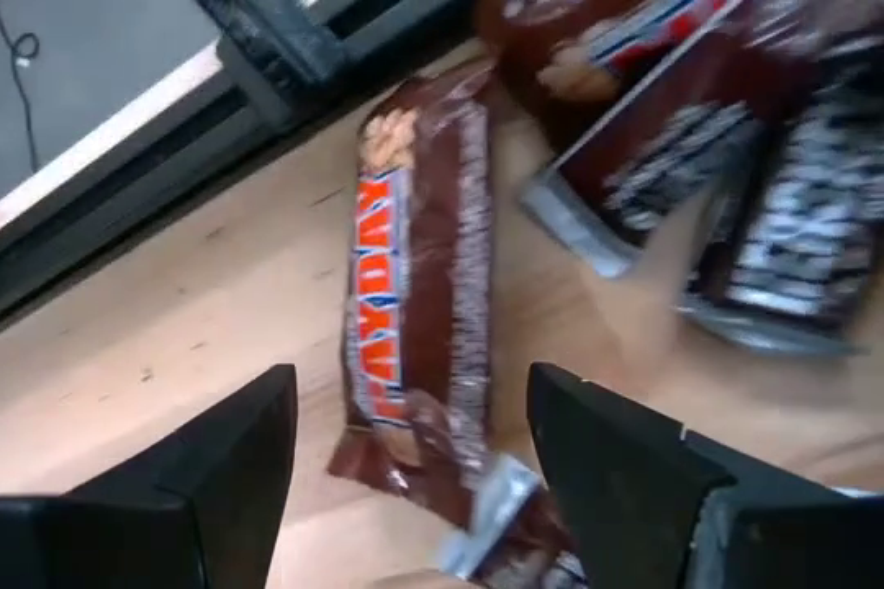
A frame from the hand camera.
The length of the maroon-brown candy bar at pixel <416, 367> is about 94 millimetres.
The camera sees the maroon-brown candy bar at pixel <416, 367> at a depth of 113 millimetres.
